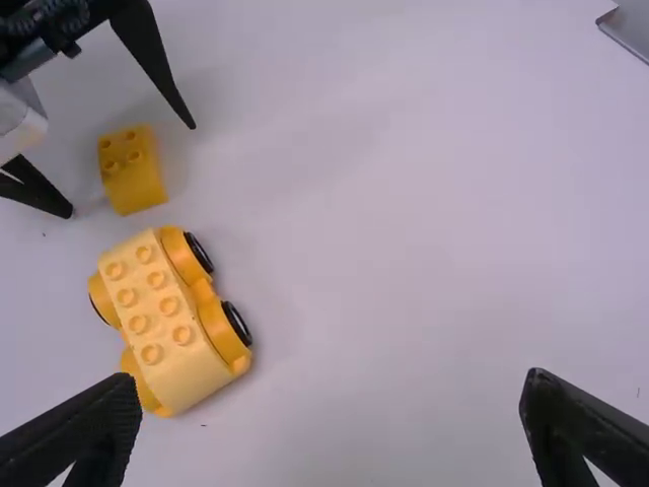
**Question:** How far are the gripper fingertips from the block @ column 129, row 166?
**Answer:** ~8.2 inches

